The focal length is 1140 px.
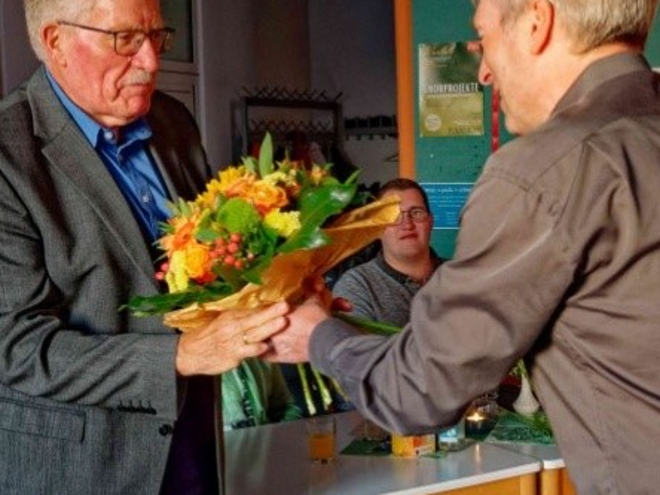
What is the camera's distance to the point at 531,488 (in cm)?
274

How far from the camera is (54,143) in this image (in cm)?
207

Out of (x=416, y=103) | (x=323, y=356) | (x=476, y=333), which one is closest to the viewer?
(x=476, y=333)

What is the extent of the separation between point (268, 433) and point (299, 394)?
1.19 ft

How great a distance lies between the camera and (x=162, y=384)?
1.96m

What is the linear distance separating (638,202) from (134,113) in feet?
3.61

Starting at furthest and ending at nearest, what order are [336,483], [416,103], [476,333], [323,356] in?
[416,103]
[336,483]
[323,356]
[476,333]

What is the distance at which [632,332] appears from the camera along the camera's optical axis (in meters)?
1.36

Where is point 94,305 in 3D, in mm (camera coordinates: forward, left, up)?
(2055, 425, -105)

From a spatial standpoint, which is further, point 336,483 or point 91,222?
point 336,483

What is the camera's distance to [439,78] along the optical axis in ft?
20.4

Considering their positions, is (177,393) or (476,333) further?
(177,393)

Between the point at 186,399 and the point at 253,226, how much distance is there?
43 cm

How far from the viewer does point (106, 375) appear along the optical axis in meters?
1.95

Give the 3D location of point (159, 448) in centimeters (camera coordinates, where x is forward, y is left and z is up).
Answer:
(206, 31, -36)

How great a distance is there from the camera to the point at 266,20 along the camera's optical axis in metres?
9.80

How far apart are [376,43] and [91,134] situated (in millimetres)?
8560

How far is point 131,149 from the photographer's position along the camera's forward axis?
226 cm

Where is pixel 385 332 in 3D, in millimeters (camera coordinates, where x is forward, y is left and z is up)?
(2095, -102, -156)

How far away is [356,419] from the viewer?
3.21m

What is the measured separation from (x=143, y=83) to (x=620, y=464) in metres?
1.14

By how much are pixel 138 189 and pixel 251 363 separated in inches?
30.3

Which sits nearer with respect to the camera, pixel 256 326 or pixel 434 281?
pixel 434 281
